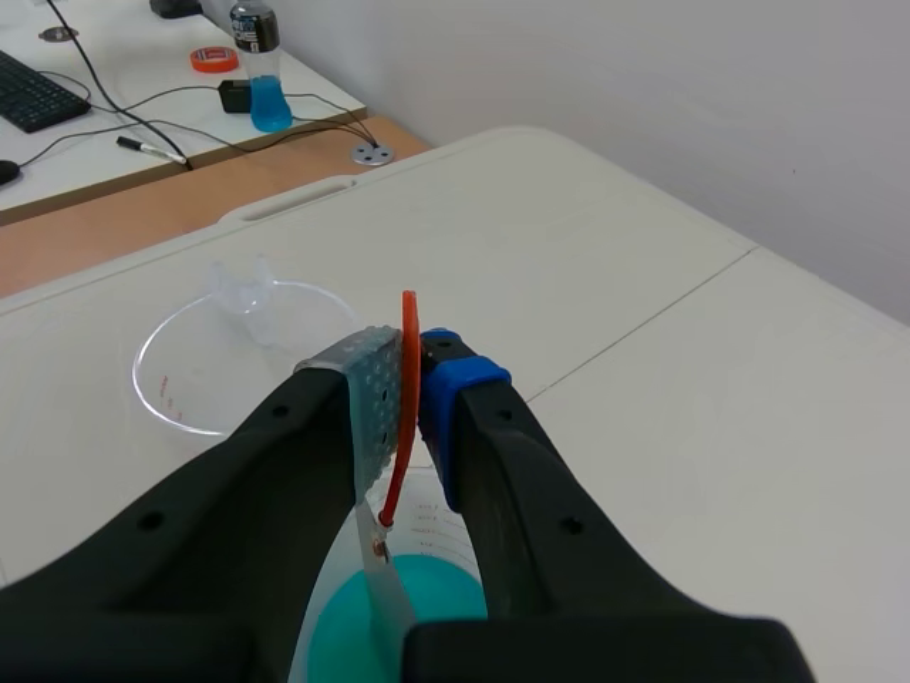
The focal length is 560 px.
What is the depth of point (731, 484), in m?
0.305
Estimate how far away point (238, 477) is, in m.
0.072
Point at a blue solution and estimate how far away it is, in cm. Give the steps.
Pixel: (270, 113)
Endpoints: (270, 76), (270, 131)
Apparent size = 131 - 76 = 55 px
Real size ~ 9.0 cm
Distance from the camera = focal length * real size / apparent size = 560 * 9.0 / 55 = 91.6 cm
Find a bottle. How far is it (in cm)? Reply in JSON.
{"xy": [253, 22], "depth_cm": 84.4}
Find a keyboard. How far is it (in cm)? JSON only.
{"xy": [36, 103], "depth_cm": 96.7}
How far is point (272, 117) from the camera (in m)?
0.966
